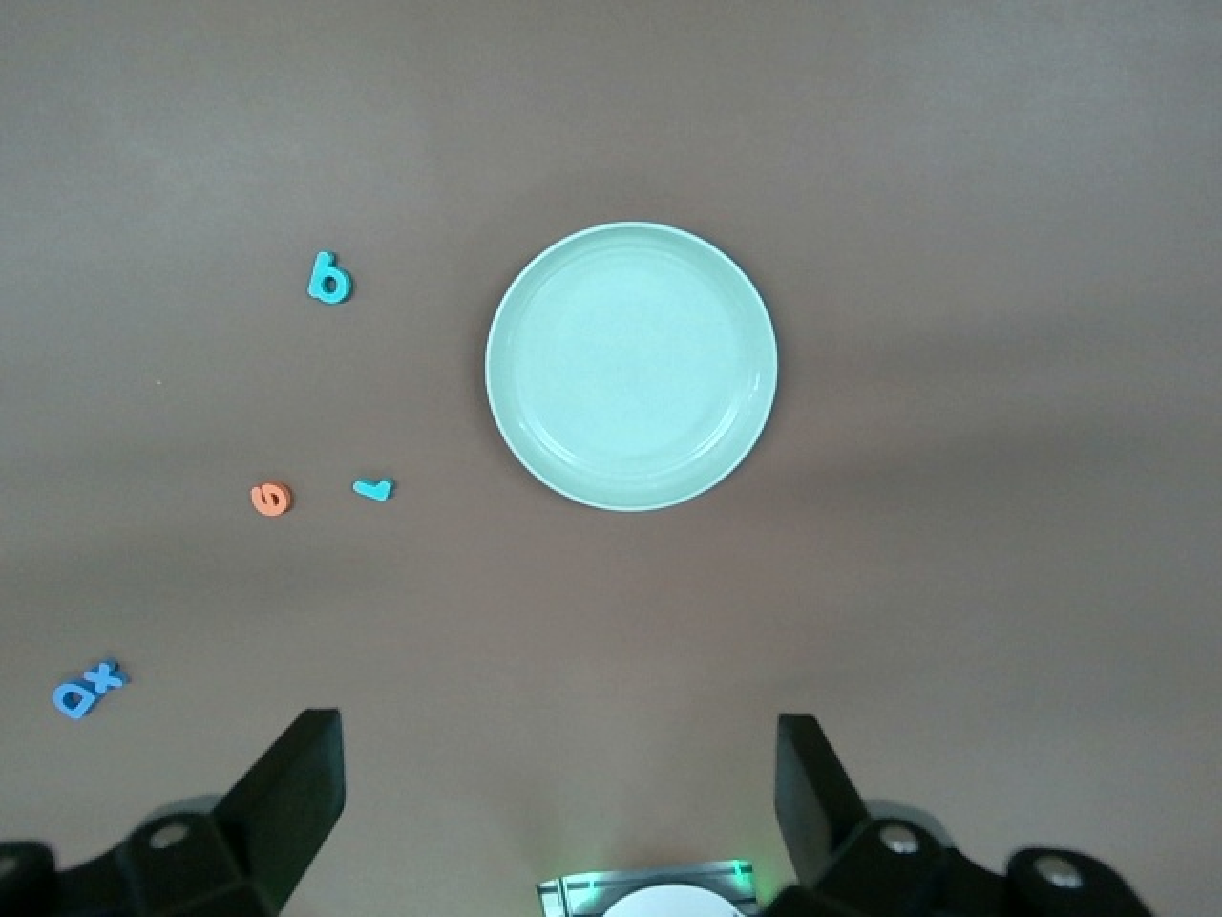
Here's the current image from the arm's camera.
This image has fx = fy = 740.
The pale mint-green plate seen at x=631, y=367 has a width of 19.8 centimeters.
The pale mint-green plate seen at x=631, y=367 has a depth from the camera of 52.4 centimeters.
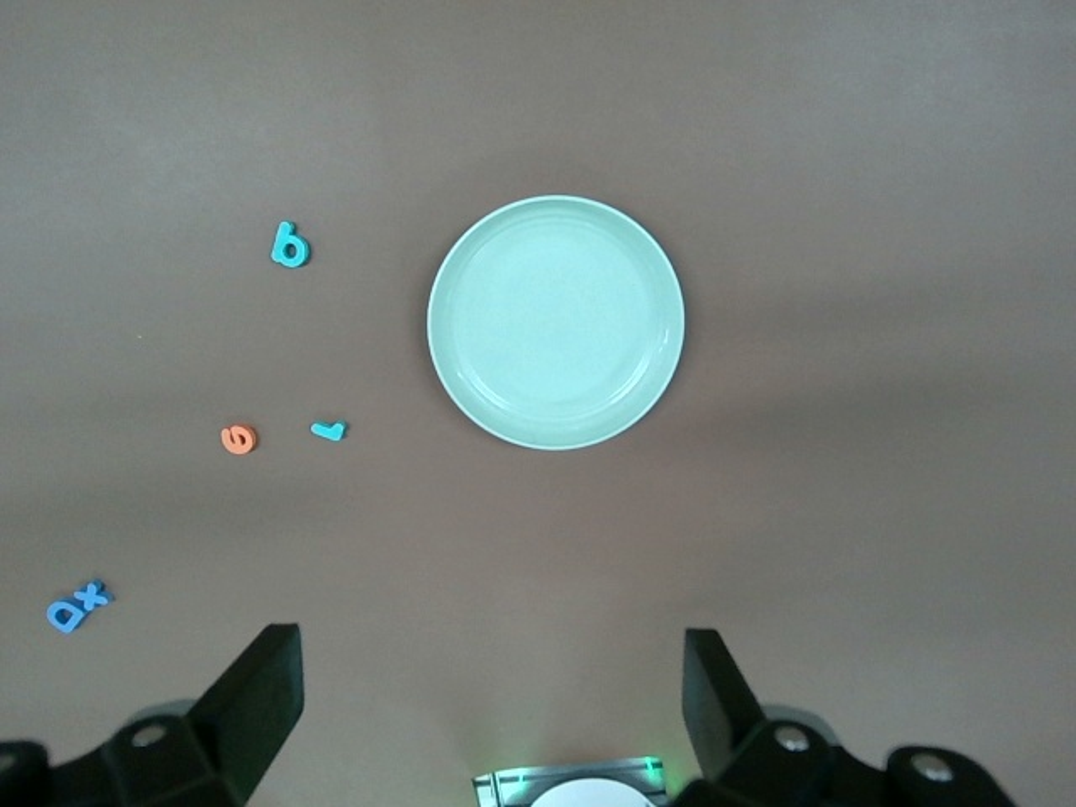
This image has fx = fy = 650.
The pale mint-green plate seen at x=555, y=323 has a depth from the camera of 52.4 centimeters.
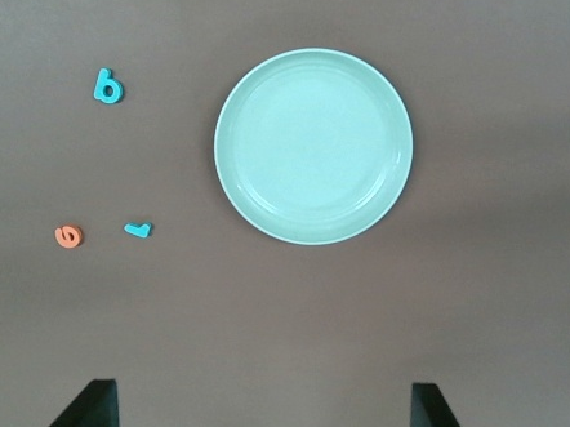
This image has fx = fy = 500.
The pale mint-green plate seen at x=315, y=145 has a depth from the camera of 52.0 centimeters.
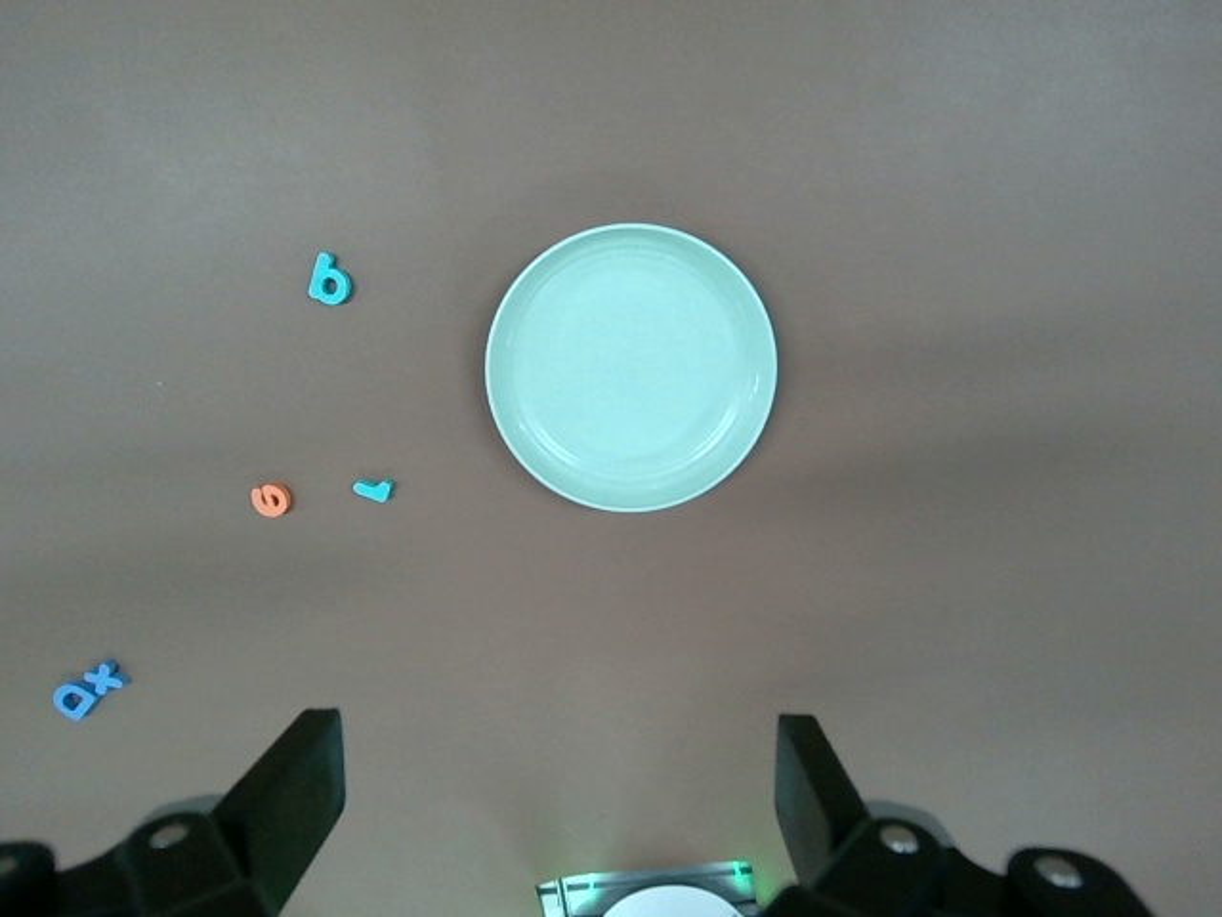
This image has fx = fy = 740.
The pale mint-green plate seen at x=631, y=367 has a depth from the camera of 52.5 centimeters.
